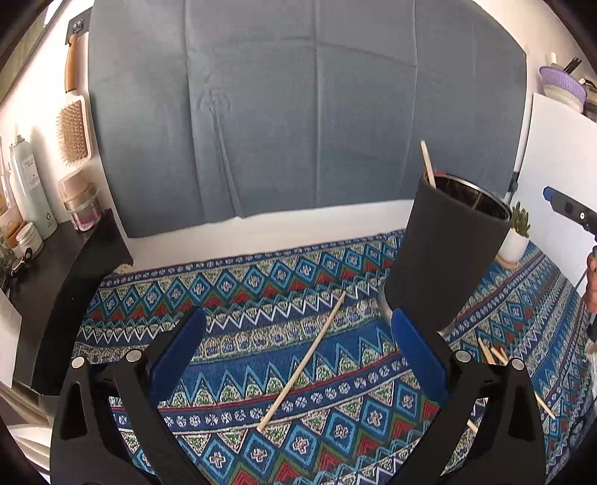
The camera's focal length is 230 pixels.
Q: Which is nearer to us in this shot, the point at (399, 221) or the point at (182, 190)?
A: the point at (182, 190)
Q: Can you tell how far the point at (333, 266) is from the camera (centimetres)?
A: 32.1cm
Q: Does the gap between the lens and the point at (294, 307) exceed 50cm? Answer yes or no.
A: no
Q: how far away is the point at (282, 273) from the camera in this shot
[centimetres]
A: 30.9cm
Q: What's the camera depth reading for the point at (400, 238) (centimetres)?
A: 37.4cm
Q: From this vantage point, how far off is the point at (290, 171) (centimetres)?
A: 38.6cm
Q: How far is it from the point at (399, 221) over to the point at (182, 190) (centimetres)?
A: 44.7cm
